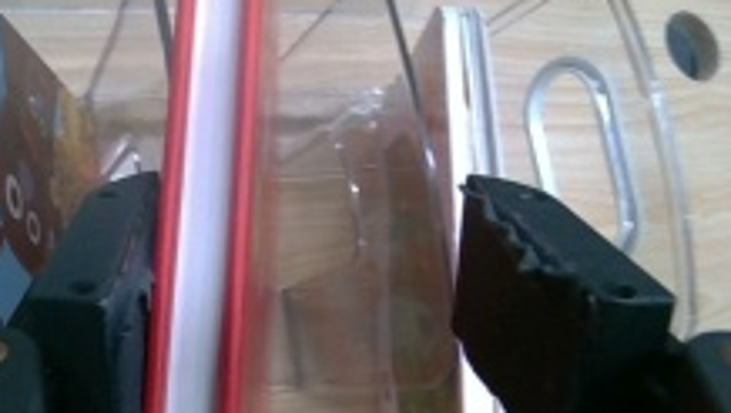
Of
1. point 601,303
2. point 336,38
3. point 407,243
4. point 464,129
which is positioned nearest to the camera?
point 601,303

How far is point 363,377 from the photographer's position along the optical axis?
0.279 metres

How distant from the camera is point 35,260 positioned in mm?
190

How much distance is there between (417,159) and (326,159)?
9.9 cm

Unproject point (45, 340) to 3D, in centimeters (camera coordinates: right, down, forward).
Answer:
(-3.2, 1.4, 7.0)

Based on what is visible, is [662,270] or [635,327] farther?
[662,270]

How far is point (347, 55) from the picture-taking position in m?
0.304

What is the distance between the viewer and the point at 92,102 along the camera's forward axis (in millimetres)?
286

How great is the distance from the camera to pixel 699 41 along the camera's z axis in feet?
1.758

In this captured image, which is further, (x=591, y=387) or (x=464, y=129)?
(x=464, y=129)

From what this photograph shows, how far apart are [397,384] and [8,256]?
0.469 feet

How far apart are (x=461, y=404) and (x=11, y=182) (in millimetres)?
145

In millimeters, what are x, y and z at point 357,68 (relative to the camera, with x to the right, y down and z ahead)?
(-5, -58, 314)

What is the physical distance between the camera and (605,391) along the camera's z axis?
8.2cm

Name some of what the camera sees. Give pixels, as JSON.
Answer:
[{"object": "red book", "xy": [212, 156]}]

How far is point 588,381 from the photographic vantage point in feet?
0.268

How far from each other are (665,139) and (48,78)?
20.6 cm

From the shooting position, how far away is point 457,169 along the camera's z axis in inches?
9.60
